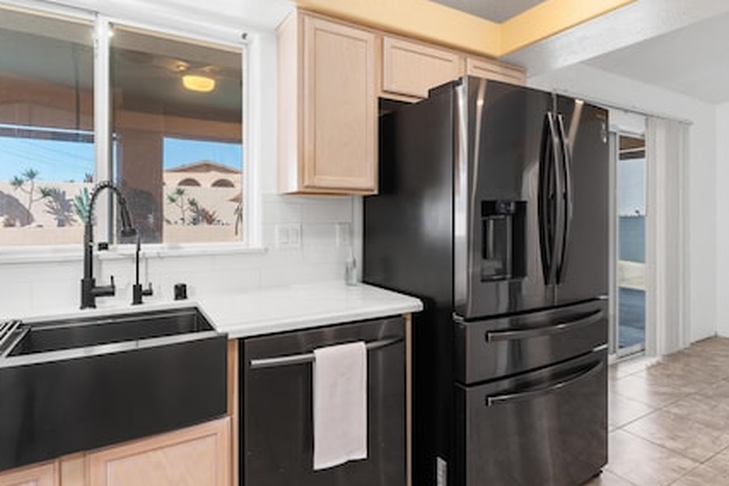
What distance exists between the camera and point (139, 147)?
7.44ft

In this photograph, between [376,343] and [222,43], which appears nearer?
[376,343]

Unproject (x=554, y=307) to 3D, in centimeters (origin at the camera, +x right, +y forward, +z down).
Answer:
(87, 190, 29)

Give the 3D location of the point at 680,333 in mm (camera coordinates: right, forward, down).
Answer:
(3207, 4064, 917)

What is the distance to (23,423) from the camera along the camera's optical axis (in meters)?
1.35

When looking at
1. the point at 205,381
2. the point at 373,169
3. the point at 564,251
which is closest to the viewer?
the point at 205,381

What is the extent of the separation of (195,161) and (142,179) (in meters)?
0.25

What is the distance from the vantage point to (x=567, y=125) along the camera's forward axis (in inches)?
74.0

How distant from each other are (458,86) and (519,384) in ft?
4.19

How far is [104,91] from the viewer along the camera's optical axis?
85.5 inches

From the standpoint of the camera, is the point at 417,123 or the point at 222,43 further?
the point at 222,43

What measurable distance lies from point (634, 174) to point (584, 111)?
249cm

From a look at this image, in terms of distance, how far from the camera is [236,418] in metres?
1.61

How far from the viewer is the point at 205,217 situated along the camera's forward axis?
2398 millimetres

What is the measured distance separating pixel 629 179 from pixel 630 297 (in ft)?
3.84

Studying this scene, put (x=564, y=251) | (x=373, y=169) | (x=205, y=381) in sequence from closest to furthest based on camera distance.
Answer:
(x=205, y=381) < (x=564, y=251) < (x=373, y=169)

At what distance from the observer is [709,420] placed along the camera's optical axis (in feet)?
8.81

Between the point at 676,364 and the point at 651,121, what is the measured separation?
230cm

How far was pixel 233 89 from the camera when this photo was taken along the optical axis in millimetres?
2447

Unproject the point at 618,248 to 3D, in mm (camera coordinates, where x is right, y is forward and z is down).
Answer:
(2379, 3786, 47)

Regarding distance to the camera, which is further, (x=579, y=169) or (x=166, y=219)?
(x=166, y=219)

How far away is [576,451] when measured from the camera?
6.55 ft

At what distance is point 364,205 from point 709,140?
4.35m
